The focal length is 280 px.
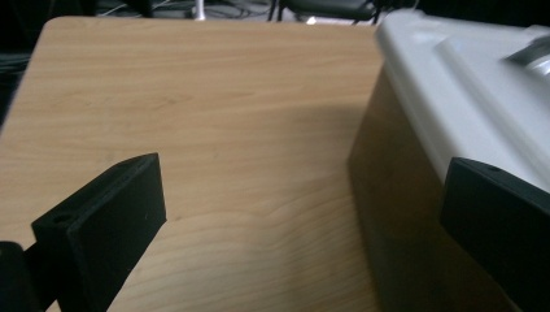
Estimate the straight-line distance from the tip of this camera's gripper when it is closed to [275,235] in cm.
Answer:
12.0

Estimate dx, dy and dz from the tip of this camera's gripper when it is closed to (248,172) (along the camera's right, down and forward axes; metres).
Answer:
(-0.034, 0.007, 0.143)

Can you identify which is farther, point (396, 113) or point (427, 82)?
point (396, 113)

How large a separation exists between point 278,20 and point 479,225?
3.812ft

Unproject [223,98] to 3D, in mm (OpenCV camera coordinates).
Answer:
(-58, -66, 321)

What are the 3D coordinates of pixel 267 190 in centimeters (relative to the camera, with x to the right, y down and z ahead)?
(-0.6, 3.0, 24.7)

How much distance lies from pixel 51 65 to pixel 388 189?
371mm

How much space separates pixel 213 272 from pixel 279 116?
0.181 metres

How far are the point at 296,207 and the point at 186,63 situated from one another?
0.238m

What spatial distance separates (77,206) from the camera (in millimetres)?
60

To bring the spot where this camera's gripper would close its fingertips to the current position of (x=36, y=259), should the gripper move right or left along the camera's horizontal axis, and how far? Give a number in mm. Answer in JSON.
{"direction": "left", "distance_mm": 56}

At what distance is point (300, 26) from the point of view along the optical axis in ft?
1.598

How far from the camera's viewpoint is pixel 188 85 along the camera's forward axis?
0.327 m

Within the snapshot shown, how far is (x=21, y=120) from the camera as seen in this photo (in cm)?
25.4

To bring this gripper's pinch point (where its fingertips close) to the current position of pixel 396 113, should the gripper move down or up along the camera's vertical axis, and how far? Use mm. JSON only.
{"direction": "up", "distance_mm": 38}

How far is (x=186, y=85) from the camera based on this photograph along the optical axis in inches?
12.86

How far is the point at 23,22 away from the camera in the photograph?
107.5cm

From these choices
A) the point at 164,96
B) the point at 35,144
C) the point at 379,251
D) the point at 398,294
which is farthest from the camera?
the point at 164,96

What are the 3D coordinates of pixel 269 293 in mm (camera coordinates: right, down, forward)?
(-4, 93, 191)

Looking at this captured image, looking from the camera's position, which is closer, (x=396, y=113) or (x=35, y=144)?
(x=396, y=113)

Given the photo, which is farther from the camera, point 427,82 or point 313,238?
point 313,238

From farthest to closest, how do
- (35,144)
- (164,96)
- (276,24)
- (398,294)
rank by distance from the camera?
(276,24), (164,96), (35,144), (398,294)

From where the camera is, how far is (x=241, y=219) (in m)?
0.225

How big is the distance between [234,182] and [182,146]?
0.063 metres

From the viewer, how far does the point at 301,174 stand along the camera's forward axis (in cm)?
26.5

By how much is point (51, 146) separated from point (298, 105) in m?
0.246

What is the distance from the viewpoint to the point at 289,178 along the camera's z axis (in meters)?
0.259
